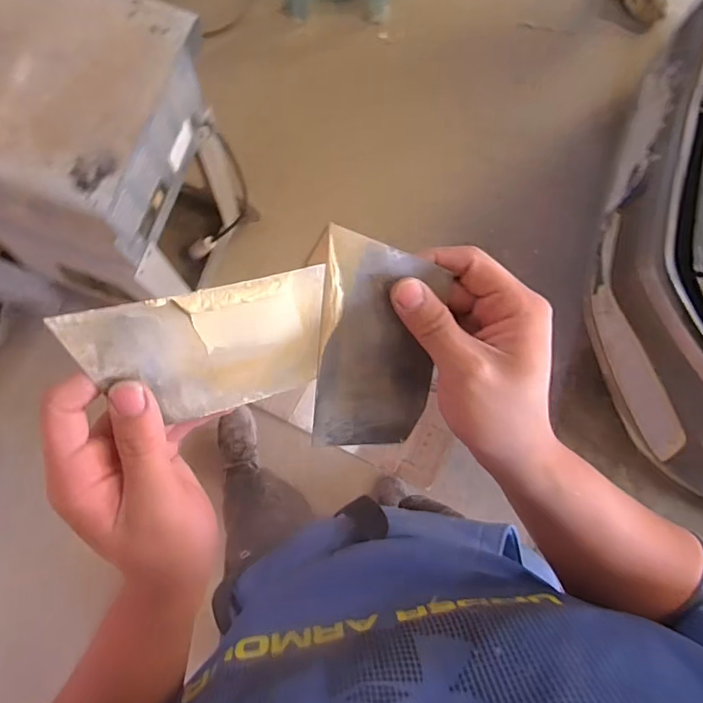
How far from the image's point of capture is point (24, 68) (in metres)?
0.74

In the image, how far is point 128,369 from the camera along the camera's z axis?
24.6cm

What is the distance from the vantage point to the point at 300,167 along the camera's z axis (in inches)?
85.43

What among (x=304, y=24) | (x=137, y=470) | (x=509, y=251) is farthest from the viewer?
(x=509, y=251)

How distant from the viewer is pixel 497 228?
7.060ft

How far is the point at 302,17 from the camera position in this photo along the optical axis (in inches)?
71.14

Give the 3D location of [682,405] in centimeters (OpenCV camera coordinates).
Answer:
(77.6, 12.8, 120.7)

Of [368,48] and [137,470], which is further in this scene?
[368,48]

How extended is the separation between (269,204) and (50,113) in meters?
1.53

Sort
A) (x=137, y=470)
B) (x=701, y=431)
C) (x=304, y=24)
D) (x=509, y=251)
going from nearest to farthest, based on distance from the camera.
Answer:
(x=137, y=470), (x=701, y=431), (x=304, y=24), (x=509, y=251)

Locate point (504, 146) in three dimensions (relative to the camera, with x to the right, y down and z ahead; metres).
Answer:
(0.605, -0.810, 2.017)

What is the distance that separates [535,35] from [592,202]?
24.72 inches

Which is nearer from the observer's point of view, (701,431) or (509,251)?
(701,431)

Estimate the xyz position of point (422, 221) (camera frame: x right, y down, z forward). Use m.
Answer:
(0.315, -0.582, 2.280)

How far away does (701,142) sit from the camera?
1190mm

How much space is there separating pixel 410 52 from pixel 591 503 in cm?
199.4

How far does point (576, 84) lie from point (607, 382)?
1.19 meters

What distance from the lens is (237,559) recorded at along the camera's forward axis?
755mm

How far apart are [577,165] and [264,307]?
2.06 m

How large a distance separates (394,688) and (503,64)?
209.5 cm

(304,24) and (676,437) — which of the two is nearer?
(676,437)

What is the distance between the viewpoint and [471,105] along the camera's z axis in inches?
77.93

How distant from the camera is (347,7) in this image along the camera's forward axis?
180.1 cm
